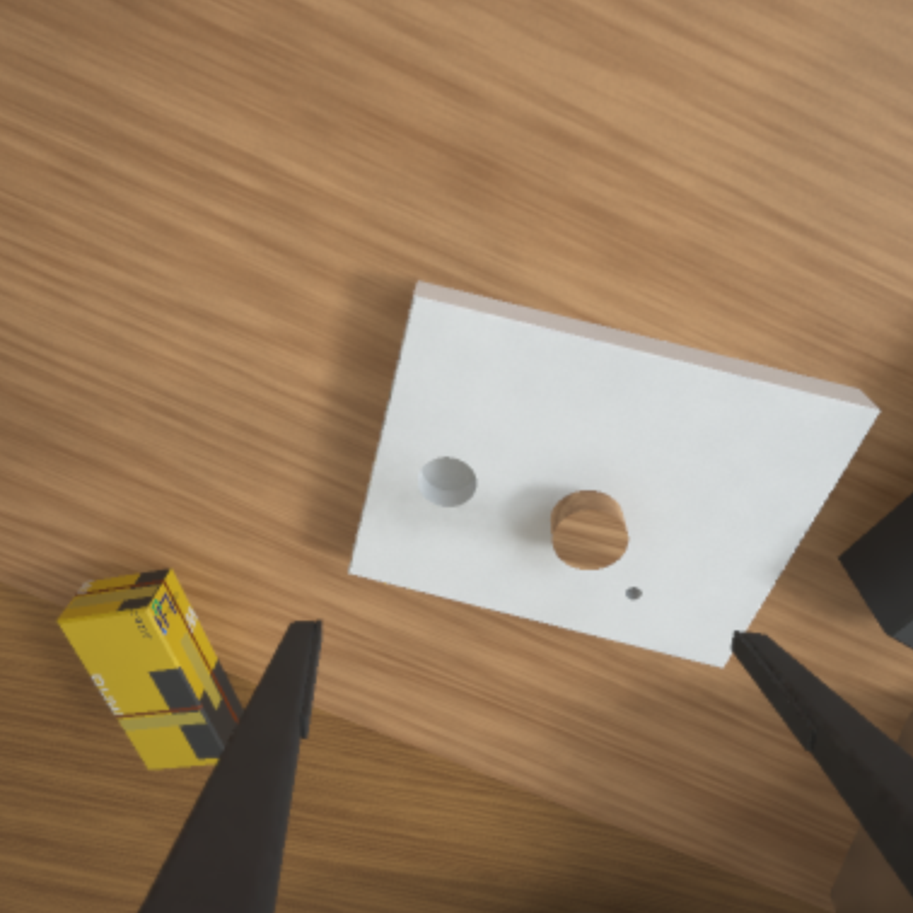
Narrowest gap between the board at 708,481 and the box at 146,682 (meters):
0.056 m
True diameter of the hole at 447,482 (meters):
0.014 m
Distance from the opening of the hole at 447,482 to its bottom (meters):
0.008 m
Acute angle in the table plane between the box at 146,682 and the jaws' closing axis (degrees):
72°
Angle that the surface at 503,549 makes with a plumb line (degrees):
90°
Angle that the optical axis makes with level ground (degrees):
60°
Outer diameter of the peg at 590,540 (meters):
0.017 m
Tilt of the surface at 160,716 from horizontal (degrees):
0°
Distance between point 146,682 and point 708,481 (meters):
0.164 m
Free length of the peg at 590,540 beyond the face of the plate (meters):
0.008 m
